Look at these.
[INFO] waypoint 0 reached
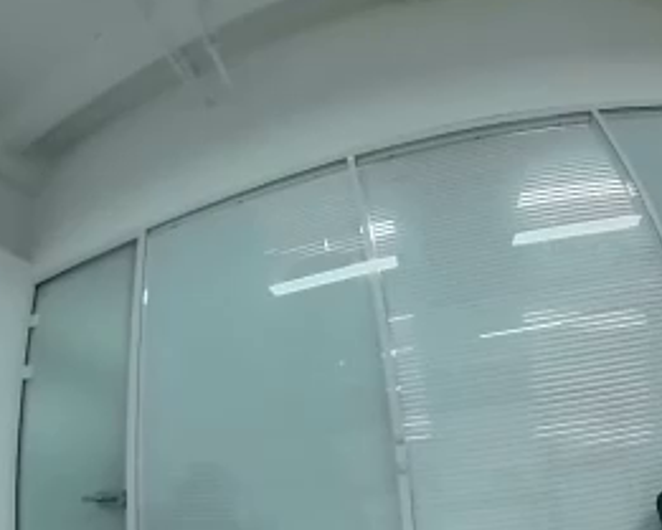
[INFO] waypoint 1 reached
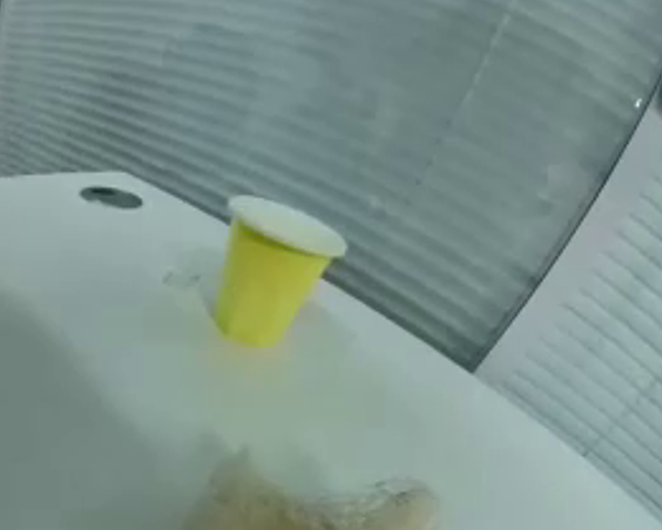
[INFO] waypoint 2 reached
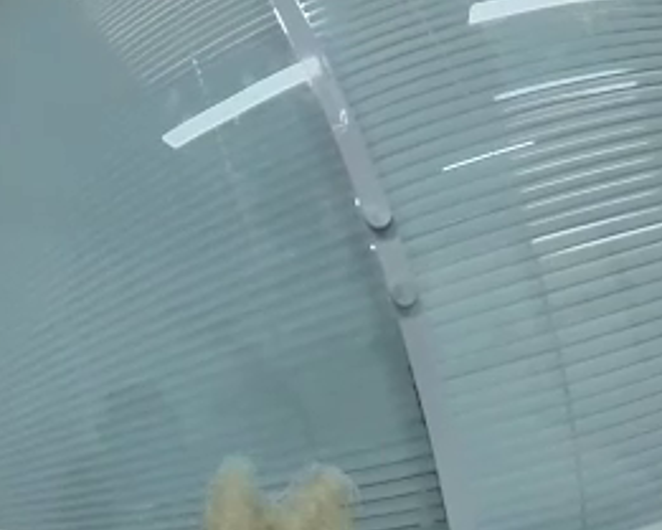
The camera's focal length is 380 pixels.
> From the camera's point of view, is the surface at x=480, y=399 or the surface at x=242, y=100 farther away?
surface at x=242, y=100
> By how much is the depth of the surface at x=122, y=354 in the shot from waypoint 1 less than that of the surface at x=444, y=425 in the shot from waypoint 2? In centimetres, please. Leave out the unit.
23
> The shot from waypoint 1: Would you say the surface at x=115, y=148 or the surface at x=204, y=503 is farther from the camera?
surface at x=115, y=148
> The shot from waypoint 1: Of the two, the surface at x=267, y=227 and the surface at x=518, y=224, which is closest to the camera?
surface at x=267, y=227
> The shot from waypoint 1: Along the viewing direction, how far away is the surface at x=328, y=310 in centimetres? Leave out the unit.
33
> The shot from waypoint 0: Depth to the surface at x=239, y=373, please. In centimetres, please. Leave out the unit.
129
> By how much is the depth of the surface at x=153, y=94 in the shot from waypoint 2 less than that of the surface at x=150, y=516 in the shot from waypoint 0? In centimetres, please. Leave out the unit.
51
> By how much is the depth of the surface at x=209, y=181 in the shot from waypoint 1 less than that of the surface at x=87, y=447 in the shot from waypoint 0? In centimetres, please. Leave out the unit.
78
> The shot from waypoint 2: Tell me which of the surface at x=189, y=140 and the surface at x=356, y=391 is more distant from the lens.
surface at x=189, y=140
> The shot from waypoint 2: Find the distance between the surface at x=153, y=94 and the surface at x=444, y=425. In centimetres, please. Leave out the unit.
63
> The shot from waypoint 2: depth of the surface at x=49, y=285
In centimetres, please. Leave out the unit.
55
